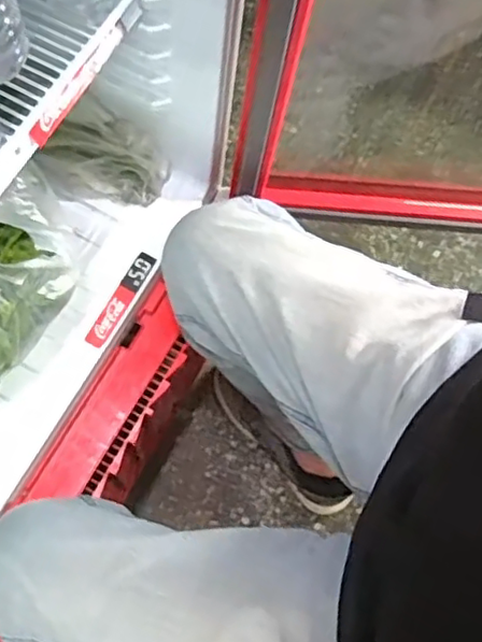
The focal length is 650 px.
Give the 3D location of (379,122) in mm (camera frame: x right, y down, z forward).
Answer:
(264, -390, 1291)

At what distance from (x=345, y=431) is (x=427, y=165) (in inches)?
32.13

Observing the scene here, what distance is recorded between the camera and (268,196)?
2.567 feet

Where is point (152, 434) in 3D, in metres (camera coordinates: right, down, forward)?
(-0.131, 0.164, 0.940)

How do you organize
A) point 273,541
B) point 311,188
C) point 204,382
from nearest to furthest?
point 273,541
point 311,188
point 204,382

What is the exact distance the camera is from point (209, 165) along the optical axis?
746mm

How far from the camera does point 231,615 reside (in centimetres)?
50.4

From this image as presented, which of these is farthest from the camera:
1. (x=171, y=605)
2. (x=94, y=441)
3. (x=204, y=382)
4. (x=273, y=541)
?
(x=204, y=382)

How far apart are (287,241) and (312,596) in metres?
0.309

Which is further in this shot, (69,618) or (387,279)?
(387,279)

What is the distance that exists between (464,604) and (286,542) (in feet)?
0.595

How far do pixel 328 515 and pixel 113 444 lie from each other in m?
0.455

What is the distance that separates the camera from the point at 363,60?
804 millimetres

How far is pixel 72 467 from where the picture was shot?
688 mm

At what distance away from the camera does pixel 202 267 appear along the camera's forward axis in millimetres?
638

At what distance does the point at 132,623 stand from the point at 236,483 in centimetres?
54.7

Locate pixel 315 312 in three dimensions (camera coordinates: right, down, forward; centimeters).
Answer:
(6.5, -0.9, 59.5)

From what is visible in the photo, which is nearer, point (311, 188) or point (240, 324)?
point (240, 324)

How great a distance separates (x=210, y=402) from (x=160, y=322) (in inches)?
12.91

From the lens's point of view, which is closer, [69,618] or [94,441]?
[69,618]

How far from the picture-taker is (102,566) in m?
0.525

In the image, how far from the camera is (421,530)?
1.483ft

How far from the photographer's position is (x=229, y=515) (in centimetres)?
103.1
